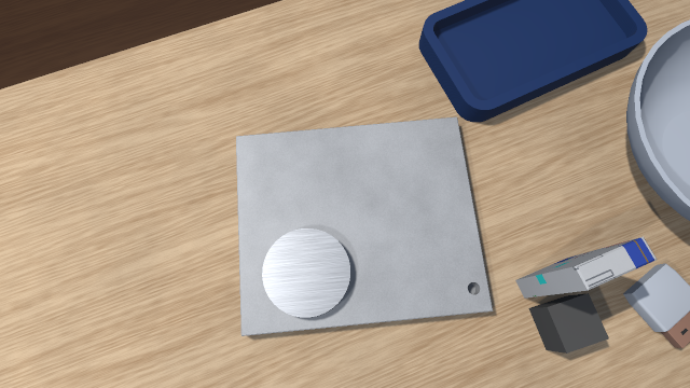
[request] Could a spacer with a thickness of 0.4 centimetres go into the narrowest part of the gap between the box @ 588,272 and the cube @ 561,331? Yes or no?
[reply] yes
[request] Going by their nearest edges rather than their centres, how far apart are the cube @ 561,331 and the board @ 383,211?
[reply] 2.5 centimetres
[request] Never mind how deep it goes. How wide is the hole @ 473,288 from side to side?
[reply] 0.7 centimetres
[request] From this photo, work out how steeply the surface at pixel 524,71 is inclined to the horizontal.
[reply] 0 deg
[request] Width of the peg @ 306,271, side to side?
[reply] 4.9 centimetres
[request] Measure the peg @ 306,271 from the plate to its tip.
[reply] 0.7 centimetres
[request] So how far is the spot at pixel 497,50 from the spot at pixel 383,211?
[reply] 13.9 centimetres
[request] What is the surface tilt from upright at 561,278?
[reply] 0 deg
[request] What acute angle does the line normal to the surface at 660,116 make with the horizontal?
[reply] 84 deg
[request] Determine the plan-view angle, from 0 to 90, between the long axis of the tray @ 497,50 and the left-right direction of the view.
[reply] 25 deg
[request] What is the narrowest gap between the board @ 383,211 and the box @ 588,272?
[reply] 2.0 centimetres
